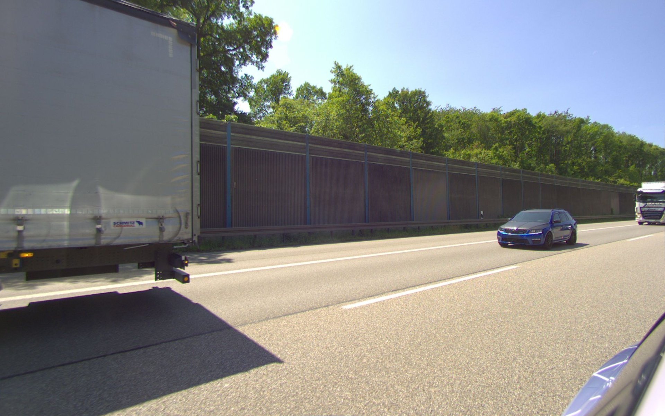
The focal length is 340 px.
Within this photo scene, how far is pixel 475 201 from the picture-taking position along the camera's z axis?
26.2 m

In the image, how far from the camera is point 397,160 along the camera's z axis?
20983mm

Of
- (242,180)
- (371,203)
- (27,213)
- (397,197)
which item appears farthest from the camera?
(397,197)

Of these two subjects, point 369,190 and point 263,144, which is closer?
point 263,144

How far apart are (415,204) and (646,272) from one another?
46.5ft

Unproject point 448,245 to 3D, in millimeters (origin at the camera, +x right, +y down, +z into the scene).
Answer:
(4726, 1565, 13499)

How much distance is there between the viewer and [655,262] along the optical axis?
9208mm

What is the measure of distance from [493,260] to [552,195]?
3136 centimetres

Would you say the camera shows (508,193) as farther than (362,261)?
Yes

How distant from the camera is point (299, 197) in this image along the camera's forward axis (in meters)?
16.3

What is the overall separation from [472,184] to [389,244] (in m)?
15.1

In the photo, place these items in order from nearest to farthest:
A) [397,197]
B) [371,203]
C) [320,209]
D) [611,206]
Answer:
[320,209]
[371,203]
[397,197]
[611,206]

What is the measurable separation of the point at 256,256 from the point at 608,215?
157 feet

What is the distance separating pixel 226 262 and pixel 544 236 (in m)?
11.1

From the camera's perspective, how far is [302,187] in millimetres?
16548

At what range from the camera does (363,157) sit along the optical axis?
19.3 meters

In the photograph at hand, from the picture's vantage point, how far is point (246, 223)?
48.0ft

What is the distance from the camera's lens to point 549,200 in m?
34.7

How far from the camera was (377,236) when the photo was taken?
17123mm

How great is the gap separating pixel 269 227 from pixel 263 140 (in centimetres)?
398

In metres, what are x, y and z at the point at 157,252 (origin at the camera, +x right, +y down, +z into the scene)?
(-2.50, 0.68, 5.04)

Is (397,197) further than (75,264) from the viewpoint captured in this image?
Yes

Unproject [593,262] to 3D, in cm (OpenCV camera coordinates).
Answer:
(727, 154, 941)
